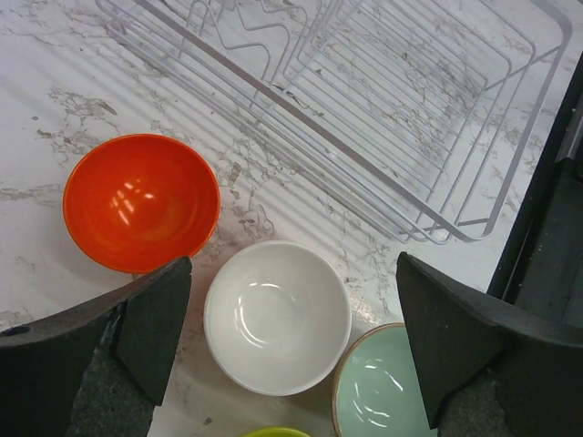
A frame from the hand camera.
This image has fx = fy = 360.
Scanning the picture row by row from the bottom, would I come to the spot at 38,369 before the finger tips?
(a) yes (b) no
(a) yes
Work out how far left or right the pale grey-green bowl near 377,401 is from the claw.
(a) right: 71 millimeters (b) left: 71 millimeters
(a) right: 71 millimeters
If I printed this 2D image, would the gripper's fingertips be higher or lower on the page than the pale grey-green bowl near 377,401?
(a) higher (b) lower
(a) higher
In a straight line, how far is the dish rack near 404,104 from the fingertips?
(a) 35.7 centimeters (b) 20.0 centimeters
(a) 35.7 centimeters
